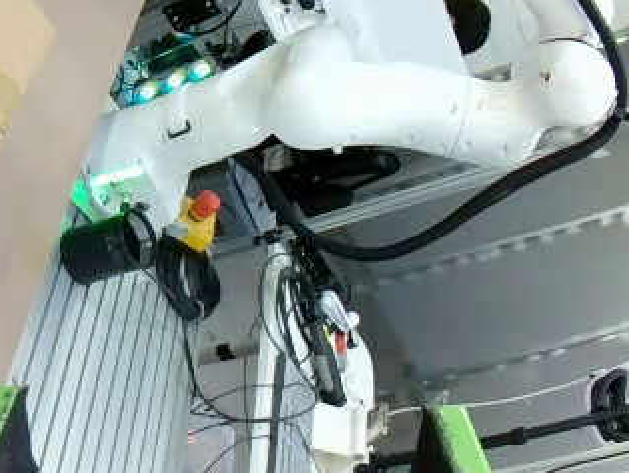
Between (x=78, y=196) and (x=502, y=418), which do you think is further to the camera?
(x=502, y=418)

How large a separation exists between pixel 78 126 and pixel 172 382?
1.577 ft

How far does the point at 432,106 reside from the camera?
85.3 centimetres

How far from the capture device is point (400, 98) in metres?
0.852

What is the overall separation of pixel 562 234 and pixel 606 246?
218mm

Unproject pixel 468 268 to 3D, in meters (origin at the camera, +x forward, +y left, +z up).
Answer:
(3.266, -0.706, -0.144)

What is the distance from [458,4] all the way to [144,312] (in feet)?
7.522

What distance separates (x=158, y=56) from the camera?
97.75 inches

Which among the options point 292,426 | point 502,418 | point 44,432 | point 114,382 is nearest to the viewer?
point 44,432

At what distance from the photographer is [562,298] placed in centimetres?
301.4

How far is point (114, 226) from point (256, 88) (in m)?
0.256

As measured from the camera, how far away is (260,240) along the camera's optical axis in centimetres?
130.5

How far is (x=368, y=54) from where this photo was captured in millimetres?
2206

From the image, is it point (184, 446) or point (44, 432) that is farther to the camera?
point (184, 446)

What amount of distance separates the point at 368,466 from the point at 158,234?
609 millimetres

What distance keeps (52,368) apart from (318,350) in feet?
1.988

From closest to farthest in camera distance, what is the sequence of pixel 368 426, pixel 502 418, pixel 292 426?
pixel 292 426
pixel 368 426
pixel 502 418

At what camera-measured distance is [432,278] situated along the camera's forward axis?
10.847 ft

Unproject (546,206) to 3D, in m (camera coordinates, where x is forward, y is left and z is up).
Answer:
(3.283, -1.089, 0.136)

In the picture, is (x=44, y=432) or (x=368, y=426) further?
(x=368, y=426)

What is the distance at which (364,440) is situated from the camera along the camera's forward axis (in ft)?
4.374

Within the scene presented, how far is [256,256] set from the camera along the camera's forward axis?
52.18 inches

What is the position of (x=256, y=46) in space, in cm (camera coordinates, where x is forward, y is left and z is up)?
(253.5, 19.6, 68.0)
